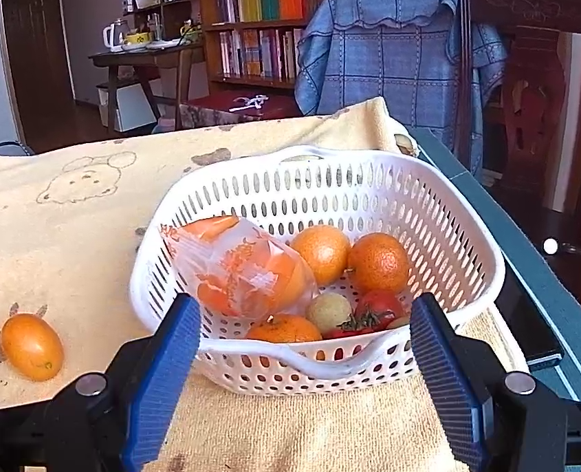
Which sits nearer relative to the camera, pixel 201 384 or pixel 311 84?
pixel 201 384

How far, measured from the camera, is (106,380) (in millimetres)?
79

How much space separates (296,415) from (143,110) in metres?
3.188

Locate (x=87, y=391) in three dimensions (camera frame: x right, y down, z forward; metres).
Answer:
(-0.041, 0.032, 0.075)

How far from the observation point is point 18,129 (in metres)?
3.056

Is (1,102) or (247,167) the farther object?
(1,102)

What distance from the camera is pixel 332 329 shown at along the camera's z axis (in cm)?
21.1

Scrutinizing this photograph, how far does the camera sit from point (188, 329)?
0.113 metres

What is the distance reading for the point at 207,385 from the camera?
0.697 feet

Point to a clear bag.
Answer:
(245, 271)

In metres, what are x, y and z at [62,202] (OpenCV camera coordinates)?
(-0.237, -0.030, 0.394)

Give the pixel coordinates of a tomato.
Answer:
(379,305)

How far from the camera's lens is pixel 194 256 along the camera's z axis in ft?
0.665

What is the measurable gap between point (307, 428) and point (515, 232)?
9.41 inches

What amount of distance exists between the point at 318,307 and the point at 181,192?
10.6 cm

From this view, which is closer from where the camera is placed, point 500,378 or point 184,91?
point 500,378

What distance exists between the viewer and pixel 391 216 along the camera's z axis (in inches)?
11.05

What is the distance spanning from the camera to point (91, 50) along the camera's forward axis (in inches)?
151.60

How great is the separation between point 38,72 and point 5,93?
165.4cm
